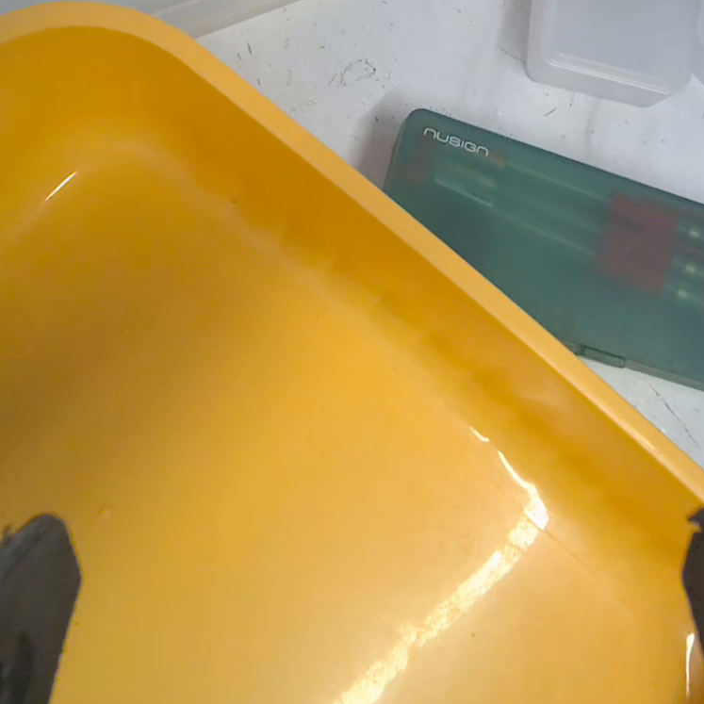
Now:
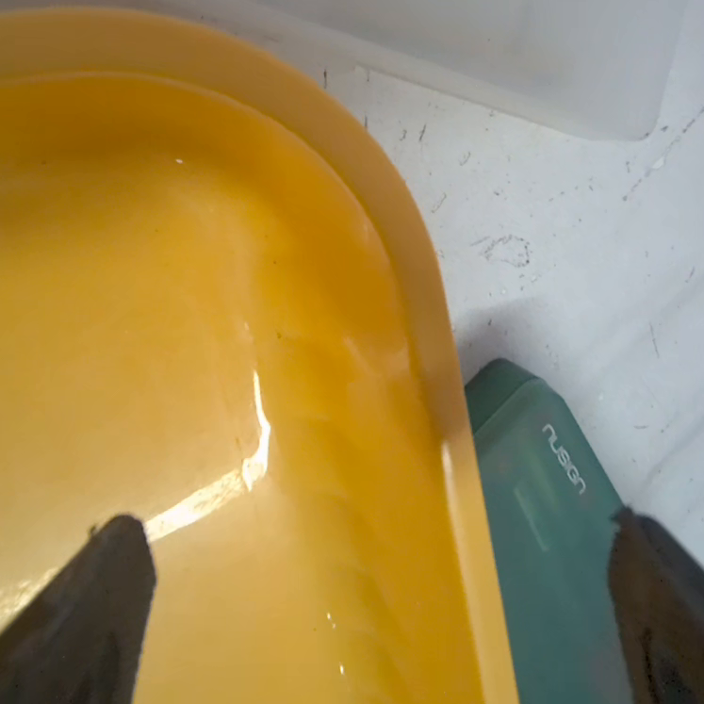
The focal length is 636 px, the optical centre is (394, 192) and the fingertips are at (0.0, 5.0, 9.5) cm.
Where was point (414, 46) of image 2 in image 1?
out of view
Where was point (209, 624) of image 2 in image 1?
[336, 389]
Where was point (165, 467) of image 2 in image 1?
[213, 295]
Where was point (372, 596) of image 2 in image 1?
[401, 312]
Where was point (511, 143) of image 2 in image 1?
[309, 16]
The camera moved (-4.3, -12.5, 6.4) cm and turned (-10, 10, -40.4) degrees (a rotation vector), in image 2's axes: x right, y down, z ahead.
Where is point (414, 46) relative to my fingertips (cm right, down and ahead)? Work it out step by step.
Same point in image 1: out of view, so can't triangulate
Depth: about 15.0 cm
Right of the camera: about 0.5 cm
Down from the camera: about -3.2 cm
From the fingertips = (right, down, depth) - fingertips = (0.5, -3.2, 15.0) - (0.0, 5.0, 9.5) = (0.5, -8.2, 5.5) cm
Is that point where the fingertips would close? no
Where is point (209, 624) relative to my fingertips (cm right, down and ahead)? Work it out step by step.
Same point in image 1: (336, 389)
Lens distortion: small
Corrected for the turn = (336, 389) rotated by (10, -10, 40.4) degrees = (153, 164)
Shift in y = 164 - 624 = -460 px
Pixels from centre = 164 - 192 = -28 px
Depth = (focal length * move down - pixels from centre * move ahead) / shift = (636 * (-12.5) - (-28) * 6.4) / (-460) = (-7950 - (-179.2)) / (-460) = -7770.8 / (-460) = 16.9 cm
Right of the camera: about -4.9 cm
Down from the camera: about 10.8 cm
From the fingertips = (right, down, depth) - fingertips = (-4.9, 10.8, 16.9) - (0.0, 5.0, 9.5) = (-4.9, 5.8, 7.4) cm
Is that point where the fingertips would close? no
